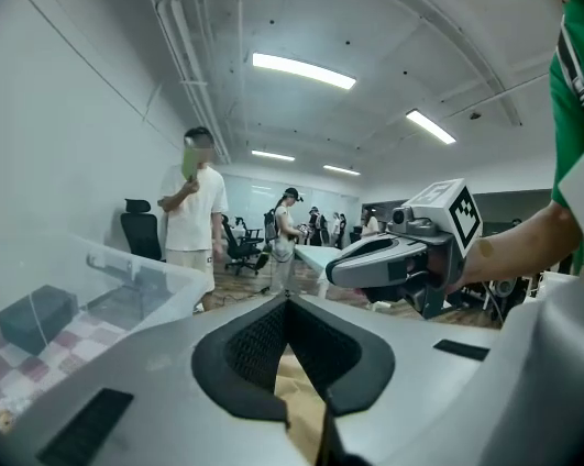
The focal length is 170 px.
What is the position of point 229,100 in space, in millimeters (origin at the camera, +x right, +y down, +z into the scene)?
(-1439, -3053, 2992)

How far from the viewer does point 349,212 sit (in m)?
6.066

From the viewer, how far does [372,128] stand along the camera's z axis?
347.5 centimetres

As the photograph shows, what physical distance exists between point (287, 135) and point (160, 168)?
369.3cm

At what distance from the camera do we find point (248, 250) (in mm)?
3027

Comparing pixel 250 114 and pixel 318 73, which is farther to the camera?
pixel 250 114

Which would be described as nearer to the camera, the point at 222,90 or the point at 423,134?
the point at 222,90

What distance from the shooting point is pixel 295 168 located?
549.5 cm

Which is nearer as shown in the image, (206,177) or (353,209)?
(206,177)

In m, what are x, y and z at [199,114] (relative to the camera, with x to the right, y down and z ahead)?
(-1.560, -1.979, 2.159)

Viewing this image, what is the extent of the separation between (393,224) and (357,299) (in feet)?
8.926

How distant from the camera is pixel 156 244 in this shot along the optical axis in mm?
1613

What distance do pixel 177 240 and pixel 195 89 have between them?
221.0 centimetres

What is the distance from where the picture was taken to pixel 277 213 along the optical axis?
2.170 metres

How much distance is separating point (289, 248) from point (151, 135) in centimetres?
244.0

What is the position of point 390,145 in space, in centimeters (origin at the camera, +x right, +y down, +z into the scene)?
(284.9, -241.2, 396.9)

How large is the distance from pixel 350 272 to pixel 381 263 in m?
0.030

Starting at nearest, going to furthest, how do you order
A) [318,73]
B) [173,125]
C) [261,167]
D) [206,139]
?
1. [206,139]
2. [318,73]
3. [173,125]
4. [261,167]

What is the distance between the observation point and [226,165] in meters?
5.005

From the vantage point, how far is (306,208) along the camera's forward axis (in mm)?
5689

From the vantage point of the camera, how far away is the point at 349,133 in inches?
157.70

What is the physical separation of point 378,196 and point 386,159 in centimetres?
124.3

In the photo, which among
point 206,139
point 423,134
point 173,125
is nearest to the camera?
point 206,139
